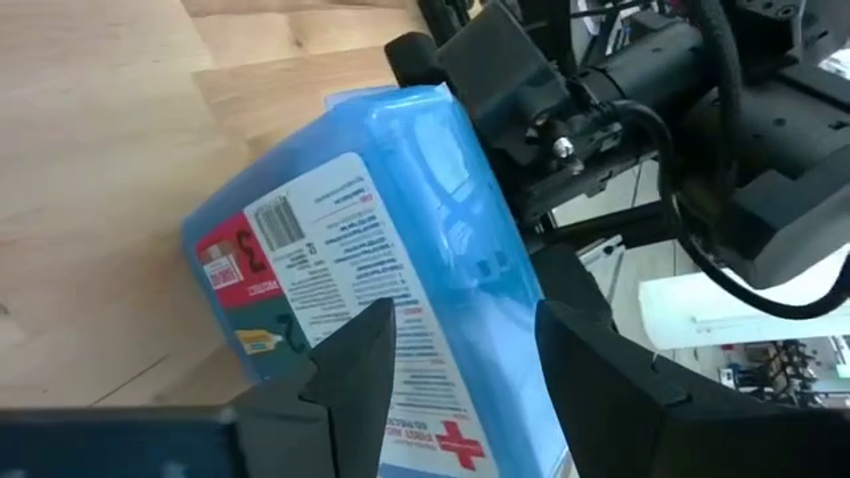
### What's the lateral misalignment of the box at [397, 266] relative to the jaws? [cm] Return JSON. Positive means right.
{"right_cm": -2.0}

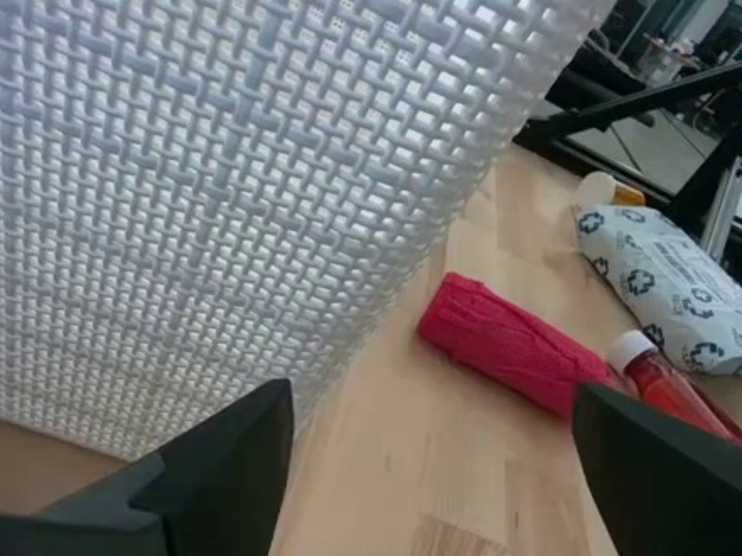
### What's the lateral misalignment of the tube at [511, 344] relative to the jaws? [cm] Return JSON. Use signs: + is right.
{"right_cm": 6.0}

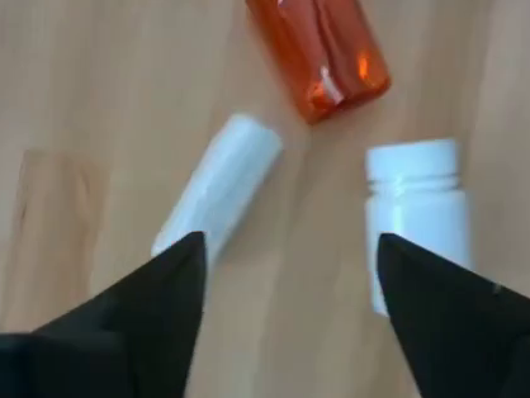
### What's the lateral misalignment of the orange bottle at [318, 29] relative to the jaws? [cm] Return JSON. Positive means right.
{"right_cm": 2.0}

